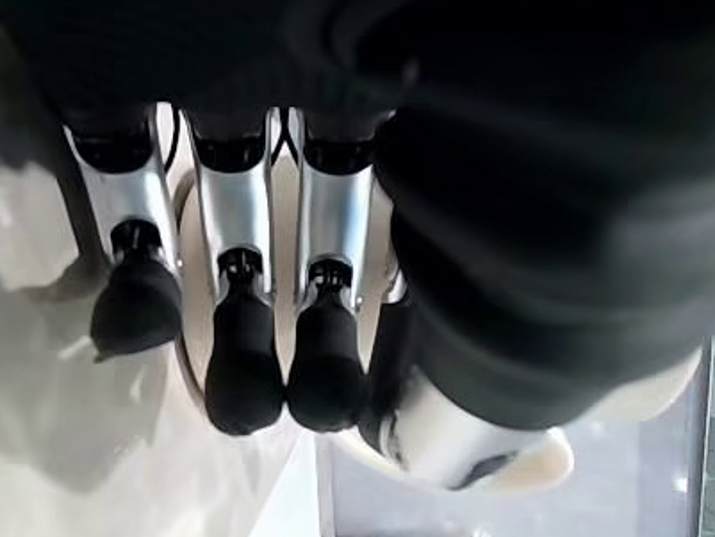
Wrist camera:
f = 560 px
From where this photo was taken, how far away is the spot at pixel 56,13? Use cm. Digits only. -> 6.8
how far the spot at pixel 252,148 from the spot at pixel 25,354
Use cm. Digits only. -> 6.1
Measure the straight-line distance from the spot at pixel 63,131 to the spot at pixel 341,291. Use cm. Digits only. -> 7.1
Given the spot at pixel 542,305 and the spot at pixel 25,354, return the one closer to the camera. -> spot at pixel 542,305
Check whether the distance from the camera to the spot at pixel 341,291 exceeds 30 centimetres. Return a boolean. -> false
How long would a straight line from the spot at pixel 517,270 to the spot at pixel 56,13 be? Use cm. Digits only. -> 6.2
What's the depth to the spot at pixel 63,131? Use cm. Digits only. -> 11.0
Which object has the greater depth, the spot at pixel 252,148 or the spot at pixel 517,270? -> spot at pixel 252,148
